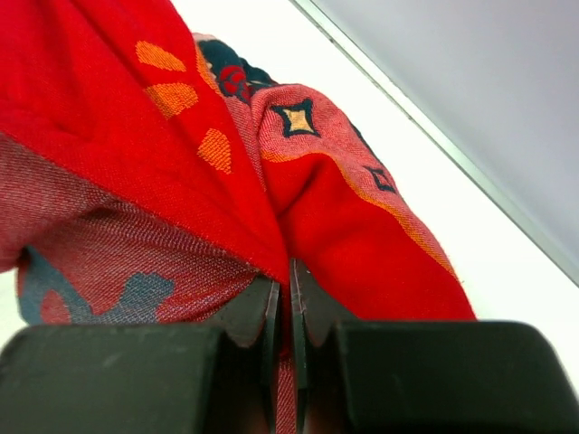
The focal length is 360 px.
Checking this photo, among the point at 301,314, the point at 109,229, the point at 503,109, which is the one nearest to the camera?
the point at 301,314

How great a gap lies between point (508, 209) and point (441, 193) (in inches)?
4.21

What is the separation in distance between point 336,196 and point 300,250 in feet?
0.09

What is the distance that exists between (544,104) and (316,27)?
34.5cm

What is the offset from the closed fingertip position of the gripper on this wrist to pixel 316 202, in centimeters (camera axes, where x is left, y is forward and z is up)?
(-1.3, 0.7, 2.6)

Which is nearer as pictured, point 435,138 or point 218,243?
point 218,243

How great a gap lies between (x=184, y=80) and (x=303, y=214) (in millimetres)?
81

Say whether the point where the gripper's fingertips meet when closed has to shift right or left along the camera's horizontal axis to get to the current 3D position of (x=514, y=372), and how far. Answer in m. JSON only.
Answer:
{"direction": "right", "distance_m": 0.019}

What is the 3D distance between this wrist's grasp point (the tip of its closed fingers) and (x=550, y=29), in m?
0.40

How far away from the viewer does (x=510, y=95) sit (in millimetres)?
431

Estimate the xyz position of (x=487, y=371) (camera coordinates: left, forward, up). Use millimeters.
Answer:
(-17, 30, -13)

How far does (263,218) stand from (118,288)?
0.06m

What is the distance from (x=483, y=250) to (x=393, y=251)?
396mm

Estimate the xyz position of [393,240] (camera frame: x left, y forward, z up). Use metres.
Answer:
(-0.045, 0.149, -0.010)

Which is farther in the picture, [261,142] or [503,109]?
[503,109]

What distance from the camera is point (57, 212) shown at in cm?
12.9

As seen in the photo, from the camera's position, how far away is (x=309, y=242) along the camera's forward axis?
150mm

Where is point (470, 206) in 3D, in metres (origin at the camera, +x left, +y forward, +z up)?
(-0.260, 0.494, 0.013)

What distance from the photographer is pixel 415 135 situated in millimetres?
519

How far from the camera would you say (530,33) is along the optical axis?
37.1 cm

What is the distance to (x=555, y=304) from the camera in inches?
18.25

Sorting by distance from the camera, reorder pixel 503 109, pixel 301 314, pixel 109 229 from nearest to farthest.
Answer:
pixel 301 314 < pixel 109 229 < pixel 503 109

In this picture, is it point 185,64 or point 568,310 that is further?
point 568,310

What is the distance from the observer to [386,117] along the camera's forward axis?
0.52 m

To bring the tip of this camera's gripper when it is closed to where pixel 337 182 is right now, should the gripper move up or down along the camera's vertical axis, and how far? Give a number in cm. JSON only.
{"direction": "up", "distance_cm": 3.5}

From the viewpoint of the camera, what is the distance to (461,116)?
1.668 feet

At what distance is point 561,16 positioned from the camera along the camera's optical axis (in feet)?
1.12
